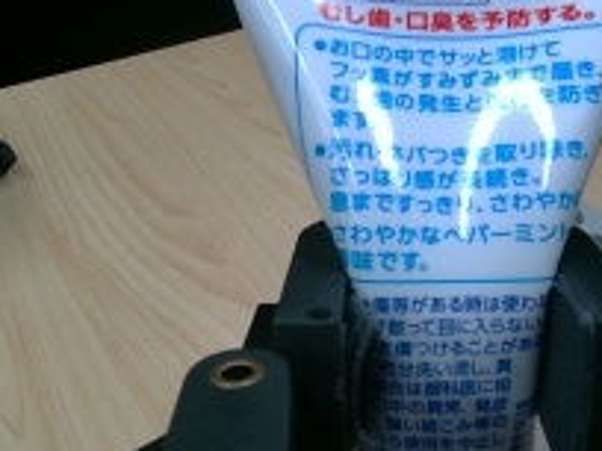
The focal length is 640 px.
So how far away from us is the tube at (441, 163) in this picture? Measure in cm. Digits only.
7.5
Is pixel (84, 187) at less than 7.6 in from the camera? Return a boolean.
False
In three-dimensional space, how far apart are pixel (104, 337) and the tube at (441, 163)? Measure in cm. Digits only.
31.2
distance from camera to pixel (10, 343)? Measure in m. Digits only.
0.354
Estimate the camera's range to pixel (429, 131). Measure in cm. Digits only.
7.5
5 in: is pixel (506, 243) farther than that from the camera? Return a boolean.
False
